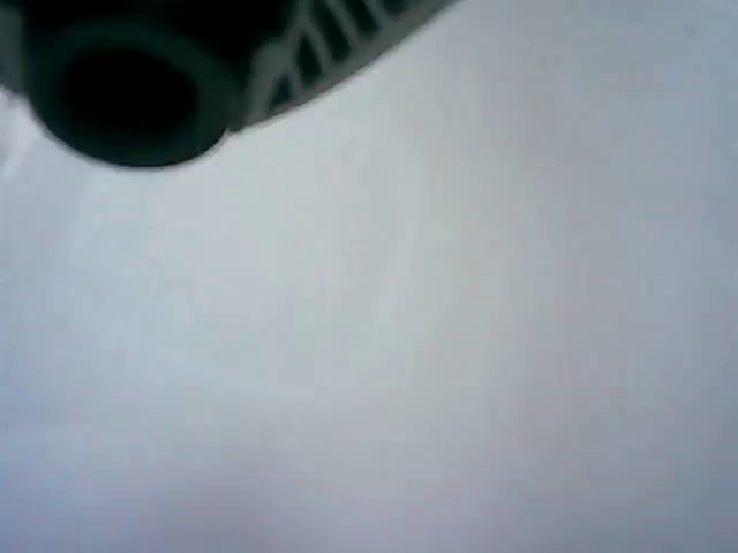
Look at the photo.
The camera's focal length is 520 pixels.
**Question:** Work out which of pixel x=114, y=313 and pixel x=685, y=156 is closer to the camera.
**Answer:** pixel x=685, y=156

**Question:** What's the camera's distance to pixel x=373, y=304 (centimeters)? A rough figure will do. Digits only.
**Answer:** 20

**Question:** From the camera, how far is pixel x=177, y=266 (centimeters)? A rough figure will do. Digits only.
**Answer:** 19

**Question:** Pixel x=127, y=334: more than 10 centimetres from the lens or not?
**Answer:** yes

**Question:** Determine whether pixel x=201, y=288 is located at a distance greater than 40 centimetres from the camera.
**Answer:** no

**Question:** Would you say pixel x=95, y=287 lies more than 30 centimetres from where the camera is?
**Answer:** no

